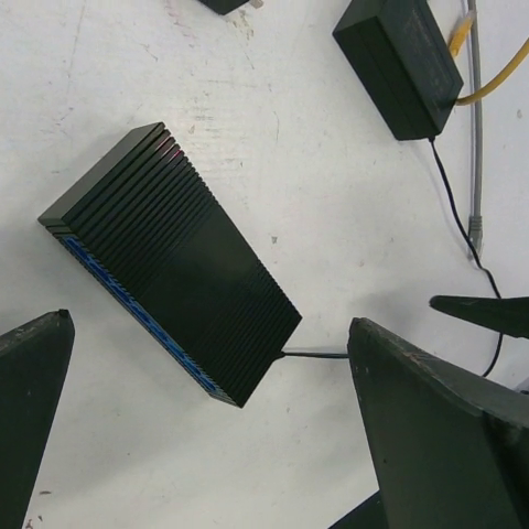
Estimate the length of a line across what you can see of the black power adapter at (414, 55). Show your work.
Actual size: about 6.6 cm
Opposite edges: (364, 85), (443, 39)
Size in the image = sqrt((443 - 364)^2 + (85 - 39)^2) = 91 px
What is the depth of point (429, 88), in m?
0.34
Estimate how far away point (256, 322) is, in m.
0.26
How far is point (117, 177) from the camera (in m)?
0.20
